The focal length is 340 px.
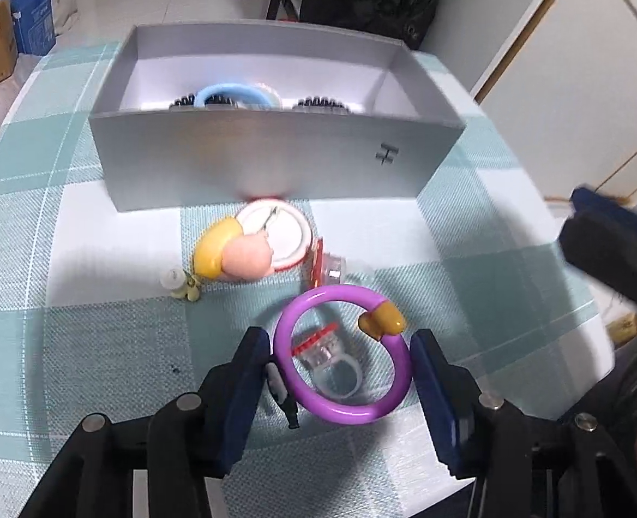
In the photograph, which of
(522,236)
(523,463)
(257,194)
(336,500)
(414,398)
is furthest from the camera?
(522,236)

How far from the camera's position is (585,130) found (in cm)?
52.0

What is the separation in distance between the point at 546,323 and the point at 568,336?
0.026m

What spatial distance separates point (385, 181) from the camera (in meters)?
0.185

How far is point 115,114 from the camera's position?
10.5 centimetres

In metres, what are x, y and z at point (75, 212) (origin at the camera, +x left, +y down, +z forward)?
(0.131, -0.025, 0.145)

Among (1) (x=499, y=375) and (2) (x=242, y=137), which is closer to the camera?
(2) (x=242, y=137)

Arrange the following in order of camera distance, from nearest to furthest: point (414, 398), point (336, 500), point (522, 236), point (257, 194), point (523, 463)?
point (523, 463) < point (336, 500) < point (414, 398) < point (257, 194) < point (522, 236)

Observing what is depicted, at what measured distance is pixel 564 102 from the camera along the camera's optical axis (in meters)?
0.434

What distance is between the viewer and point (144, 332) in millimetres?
130

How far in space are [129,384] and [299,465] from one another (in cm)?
7.7

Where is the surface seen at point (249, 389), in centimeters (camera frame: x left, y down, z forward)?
(2.0, 3.7, 8.9)

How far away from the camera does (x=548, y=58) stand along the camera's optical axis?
0.341 meters

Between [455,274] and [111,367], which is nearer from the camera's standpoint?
[111,367]

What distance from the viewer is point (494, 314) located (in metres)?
0.179

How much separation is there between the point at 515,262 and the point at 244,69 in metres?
0.226

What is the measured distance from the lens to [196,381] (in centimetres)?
12.6

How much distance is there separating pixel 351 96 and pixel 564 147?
2.071 feet

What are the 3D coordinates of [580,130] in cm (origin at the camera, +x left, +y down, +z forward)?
(-55.4, -27.6, 51.7)

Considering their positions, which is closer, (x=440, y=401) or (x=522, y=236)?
(x=440, y=401)

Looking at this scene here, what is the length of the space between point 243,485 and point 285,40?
239 mm

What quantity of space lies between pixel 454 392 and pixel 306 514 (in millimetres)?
87

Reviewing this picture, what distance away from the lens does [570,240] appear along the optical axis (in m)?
0.080
